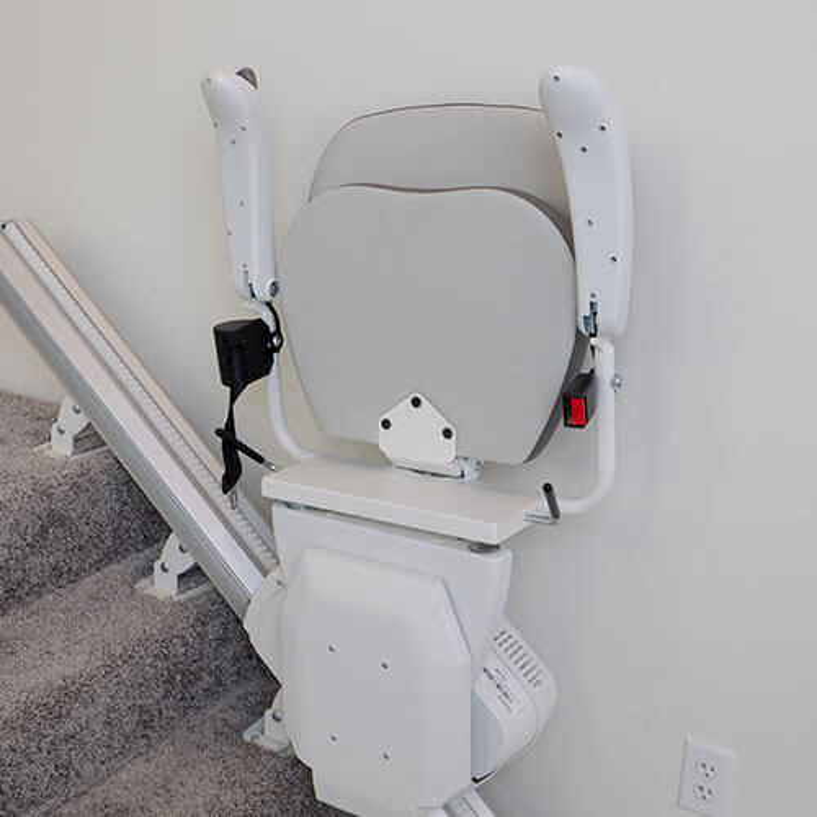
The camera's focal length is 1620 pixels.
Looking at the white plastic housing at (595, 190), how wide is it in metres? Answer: 0.08 meters.
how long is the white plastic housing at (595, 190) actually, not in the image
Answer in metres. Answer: 0.34 meters.
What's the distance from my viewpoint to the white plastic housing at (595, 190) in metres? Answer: 2.03 meters.
